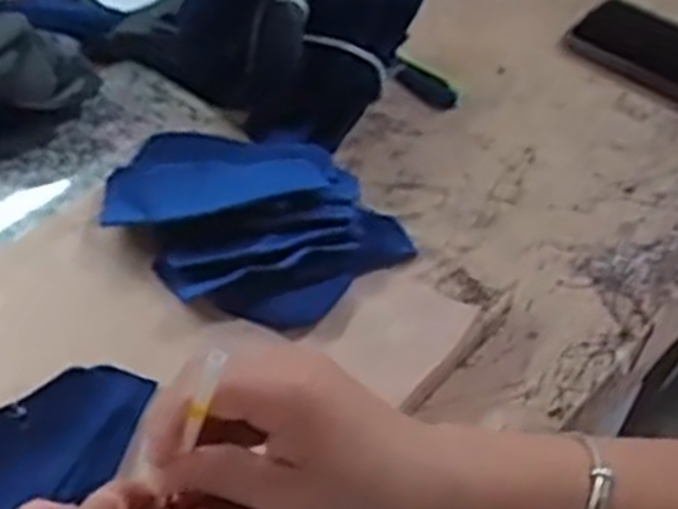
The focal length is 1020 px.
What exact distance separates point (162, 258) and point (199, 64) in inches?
6.03

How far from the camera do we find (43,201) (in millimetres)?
579

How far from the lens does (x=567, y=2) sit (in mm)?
786

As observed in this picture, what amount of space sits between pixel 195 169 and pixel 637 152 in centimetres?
29.9

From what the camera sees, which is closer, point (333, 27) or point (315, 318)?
point (315, 318)

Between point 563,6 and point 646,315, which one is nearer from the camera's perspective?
point 646,315

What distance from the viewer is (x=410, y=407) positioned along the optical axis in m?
0.510

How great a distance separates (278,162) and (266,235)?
0.051m

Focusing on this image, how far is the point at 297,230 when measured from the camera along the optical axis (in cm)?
53.5

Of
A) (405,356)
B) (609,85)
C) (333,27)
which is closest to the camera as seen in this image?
(405,356)

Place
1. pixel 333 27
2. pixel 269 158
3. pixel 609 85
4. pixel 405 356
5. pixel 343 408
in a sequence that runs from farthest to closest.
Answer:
1. pixel 609 85
2. pixel 333 27
3. pixel 269 158
4. pixel 405 356
5. pixel 343 408

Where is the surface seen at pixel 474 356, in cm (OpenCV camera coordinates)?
(7.2, 5.5, 54.2)

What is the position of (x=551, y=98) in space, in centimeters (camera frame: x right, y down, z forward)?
(14.6, -10.7, 70.1)

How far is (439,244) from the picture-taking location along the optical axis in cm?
59.4

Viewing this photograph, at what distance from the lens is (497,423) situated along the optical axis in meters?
0.517

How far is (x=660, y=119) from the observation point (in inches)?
27.42

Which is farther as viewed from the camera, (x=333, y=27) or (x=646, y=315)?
(x=333, y=27)

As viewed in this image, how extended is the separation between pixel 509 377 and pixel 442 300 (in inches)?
2.15

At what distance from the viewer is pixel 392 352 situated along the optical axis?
0.512 metres

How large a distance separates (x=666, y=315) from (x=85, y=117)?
36.2 centimetres

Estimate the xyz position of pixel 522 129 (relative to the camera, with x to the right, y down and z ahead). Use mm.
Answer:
(122, -83, 676)

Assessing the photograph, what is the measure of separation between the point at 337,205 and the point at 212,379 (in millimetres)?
191

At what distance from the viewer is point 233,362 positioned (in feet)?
1.273
